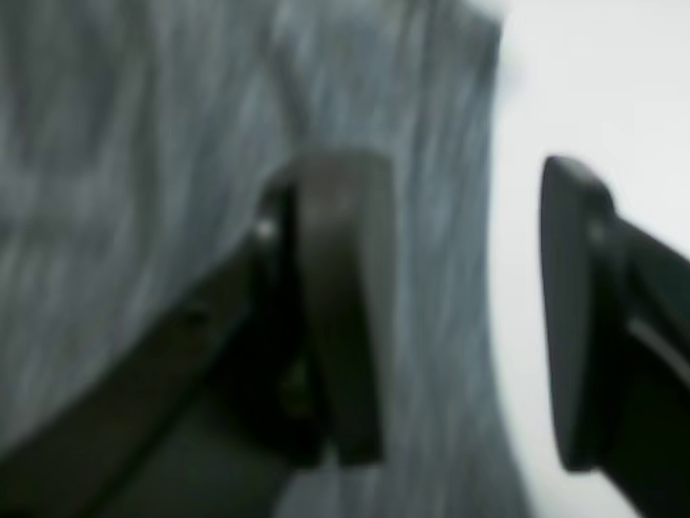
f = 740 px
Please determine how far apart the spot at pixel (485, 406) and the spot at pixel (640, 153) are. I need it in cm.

7.4 cm

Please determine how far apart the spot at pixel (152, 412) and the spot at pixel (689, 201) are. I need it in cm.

14.9 cm

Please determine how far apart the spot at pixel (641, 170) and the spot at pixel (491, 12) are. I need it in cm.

5.6 cm

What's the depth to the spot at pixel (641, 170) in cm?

17.7 cm

